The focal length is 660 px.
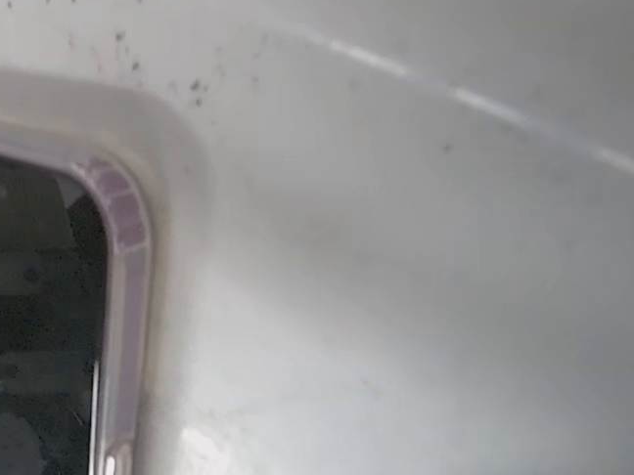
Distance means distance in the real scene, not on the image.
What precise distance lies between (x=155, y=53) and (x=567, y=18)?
54 mm

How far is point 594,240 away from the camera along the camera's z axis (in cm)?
9.2

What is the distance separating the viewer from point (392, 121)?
96 millimetres

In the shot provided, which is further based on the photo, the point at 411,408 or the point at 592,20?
the point at 411,408

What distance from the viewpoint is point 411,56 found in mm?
92

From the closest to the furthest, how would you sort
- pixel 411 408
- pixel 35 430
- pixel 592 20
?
1. pixel 592 20
2. pixel 411 408
3. pixel 35 430

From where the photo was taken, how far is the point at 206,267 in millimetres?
112

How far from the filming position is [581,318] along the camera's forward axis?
94mm

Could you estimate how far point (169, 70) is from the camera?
105mm

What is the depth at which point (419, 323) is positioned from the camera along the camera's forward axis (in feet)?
0.333

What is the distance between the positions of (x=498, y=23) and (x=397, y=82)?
0.012 meters

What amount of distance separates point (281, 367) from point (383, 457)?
0.70 inches

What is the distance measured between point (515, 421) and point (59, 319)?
71 mm

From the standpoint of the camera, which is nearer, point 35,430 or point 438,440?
point 438,440

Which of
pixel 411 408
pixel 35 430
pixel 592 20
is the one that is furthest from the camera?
pixel 35 430

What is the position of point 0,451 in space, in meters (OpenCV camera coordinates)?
(-0.066, 0.044, 0.131)

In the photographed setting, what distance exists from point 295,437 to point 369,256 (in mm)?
31

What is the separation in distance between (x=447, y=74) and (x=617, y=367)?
3.6 cm

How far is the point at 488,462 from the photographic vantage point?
0.335ft

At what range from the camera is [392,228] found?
9.9 centimetres

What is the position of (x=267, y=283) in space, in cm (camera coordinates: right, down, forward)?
(-0.8, 0.7, 10.9)

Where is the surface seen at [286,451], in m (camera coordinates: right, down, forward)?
(-0.006, 0.032, 0.114)

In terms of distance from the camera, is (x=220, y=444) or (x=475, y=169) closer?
(x=475, y=169)
